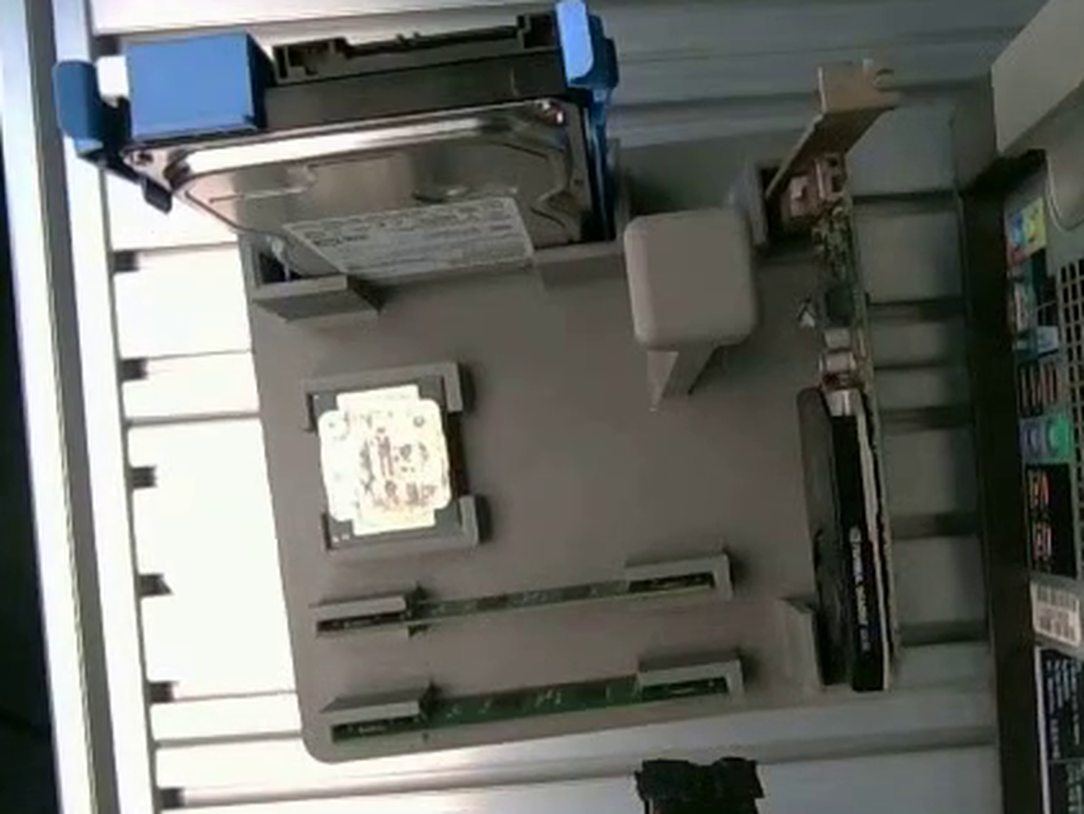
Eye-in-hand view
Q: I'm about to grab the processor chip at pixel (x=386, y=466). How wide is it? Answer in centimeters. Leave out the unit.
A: 4.4
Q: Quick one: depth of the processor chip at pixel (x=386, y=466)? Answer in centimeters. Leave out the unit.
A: 34.9
